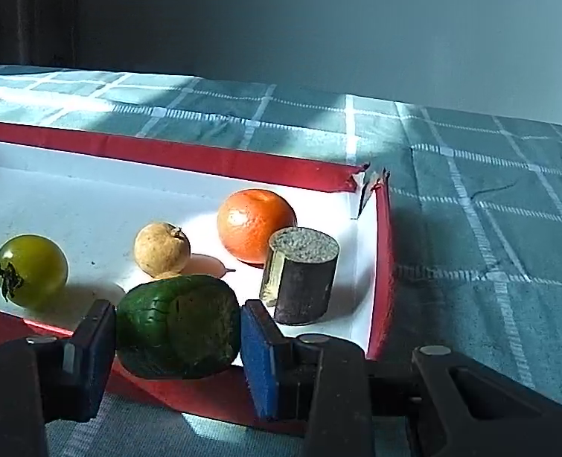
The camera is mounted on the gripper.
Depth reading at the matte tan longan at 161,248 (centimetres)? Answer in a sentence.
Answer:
It's 27.2 cm away.
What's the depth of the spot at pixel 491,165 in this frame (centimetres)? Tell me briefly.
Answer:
48.4 cm.
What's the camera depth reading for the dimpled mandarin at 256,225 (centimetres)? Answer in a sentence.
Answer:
The depth is 29.0 cm.
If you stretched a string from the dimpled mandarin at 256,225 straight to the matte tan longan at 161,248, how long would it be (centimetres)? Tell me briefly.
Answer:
Close to 5.1 cm.
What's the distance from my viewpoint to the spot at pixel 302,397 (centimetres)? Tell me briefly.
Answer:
Around 9.9 cm.
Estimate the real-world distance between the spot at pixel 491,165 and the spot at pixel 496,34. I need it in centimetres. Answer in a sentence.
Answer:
I get 63.9 cm.
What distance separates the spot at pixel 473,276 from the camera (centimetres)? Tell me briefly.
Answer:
Maybe 31.3 cm.
